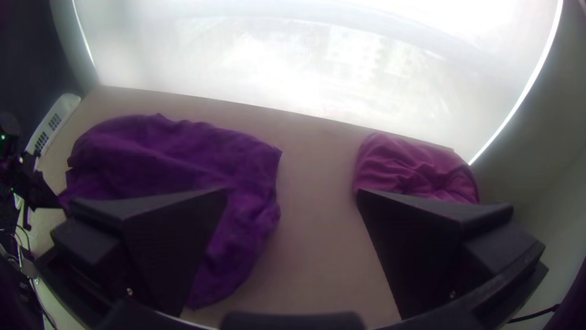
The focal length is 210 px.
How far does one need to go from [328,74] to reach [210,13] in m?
0.409

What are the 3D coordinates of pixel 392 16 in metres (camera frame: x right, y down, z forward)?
(0.258, -0.321, 0.433)

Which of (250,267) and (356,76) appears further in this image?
(356,76)

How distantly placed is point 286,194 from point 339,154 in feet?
0.409

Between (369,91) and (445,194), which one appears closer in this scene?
(445,194)

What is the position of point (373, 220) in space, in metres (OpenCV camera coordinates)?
(0.039, 0.039, 0.091)

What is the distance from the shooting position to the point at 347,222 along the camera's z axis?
11.72 inches

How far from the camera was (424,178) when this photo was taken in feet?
0.990

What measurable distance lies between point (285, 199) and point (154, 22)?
0.740 meters

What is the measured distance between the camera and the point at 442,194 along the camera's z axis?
0.912 ft

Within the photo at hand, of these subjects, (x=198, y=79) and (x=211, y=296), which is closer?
(x=211, y=296)

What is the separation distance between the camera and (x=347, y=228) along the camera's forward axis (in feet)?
0.957

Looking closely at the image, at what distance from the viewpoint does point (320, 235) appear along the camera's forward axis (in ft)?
0.934

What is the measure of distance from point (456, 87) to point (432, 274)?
0.652 metres

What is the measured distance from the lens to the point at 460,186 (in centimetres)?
27.1

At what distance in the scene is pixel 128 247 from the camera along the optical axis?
0.037m

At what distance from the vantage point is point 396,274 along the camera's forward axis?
0.067 m

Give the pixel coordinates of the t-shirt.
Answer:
(184, 153)
